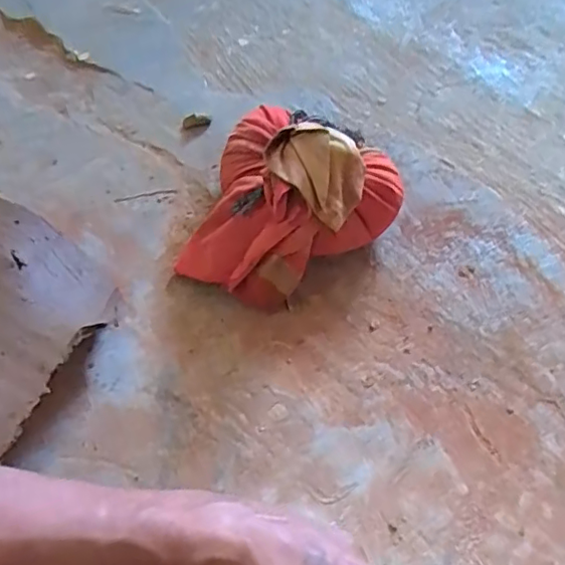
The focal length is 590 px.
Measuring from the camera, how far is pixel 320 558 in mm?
332

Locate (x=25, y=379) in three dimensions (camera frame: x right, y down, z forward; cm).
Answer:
(-18.3, 6.9, 42.2)

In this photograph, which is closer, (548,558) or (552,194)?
(548,558)

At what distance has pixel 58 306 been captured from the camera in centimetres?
47.2

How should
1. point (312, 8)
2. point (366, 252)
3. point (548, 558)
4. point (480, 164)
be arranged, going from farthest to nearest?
1. point (312, 8)
2. point (480, 164)
3. point (366, 252)
4. point (548, 558)

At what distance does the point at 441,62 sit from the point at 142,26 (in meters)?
0.38

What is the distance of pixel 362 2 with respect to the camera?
78.6 cm

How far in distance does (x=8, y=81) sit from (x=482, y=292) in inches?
23.22

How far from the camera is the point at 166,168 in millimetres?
642

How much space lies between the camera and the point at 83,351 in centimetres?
51.8

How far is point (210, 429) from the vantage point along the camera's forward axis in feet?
1.62

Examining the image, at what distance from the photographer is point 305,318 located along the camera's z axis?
55.5 cm

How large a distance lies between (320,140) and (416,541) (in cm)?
32.7

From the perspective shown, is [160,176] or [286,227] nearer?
[286,227]

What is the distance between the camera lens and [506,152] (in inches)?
26.45

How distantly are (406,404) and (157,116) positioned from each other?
1.362 ft

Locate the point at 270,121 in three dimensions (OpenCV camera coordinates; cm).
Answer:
(-1.1, -15.9, 58.6)

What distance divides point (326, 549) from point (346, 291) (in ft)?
0.91

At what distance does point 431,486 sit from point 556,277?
25.1cm

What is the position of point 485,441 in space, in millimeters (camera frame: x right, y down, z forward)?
(171, 135, 502)

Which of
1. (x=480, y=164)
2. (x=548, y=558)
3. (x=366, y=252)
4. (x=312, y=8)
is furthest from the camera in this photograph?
(x=312, y=8)

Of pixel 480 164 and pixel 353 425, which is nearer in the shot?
pixel 353 425

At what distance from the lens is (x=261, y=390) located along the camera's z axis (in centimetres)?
51.7
